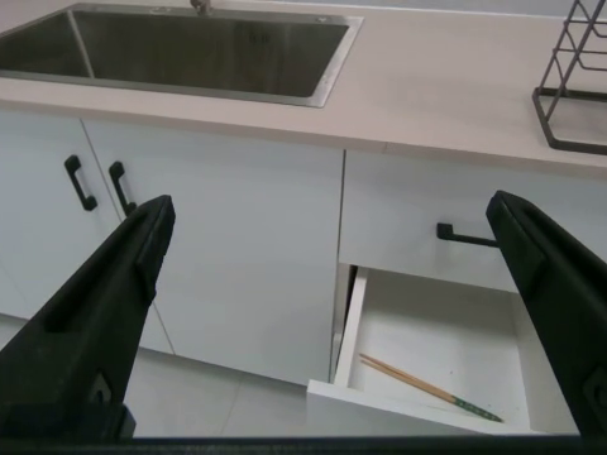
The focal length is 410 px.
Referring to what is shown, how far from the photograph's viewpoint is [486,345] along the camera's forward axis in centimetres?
75.3

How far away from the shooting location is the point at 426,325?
78.5 cm

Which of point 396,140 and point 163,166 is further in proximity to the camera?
point 163,166

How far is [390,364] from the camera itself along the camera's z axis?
0.725 meters

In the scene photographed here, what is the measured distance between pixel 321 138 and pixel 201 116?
16.2 centimetres

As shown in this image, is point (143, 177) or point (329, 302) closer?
point (143, 177)

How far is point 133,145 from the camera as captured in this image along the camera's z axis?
60.8cm

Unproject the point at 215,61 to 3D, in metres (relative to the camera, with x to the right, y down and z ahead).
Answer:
(-0.198, -0.373, 0.940)

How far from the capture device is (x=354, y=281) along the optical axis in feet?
2.403

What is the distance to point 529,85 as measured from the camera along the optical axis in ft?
2.046

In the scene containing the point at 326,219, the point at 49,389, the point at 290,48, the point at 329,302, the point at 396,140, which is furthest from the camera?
the point at 290,48

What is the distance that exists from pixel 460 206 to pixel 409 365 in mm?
322

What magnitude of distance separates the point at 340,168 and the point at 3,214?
2.184 ft

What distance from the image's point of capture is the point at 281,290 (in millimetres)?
742

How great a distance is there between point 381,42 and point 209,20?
375 mm

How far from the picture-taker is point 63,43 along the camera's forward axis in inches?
36.95

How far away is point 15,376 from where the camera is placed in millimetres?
69

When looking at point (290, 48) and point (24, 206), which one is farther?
point (290, 48)

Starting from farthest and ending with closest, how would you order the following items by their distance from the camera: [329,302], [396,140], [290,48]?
[290,48] → [329,302] → [396,140]

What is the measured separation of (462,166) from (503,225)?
1.363 ft

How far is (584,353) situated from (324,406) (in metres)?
0.494

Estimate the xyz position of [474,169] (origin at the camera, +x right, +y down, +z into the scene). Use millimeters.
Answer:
(210, -70, 511)

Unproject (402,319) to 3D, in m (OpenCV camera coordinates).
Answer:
(0.189, 0.176, 0.793)
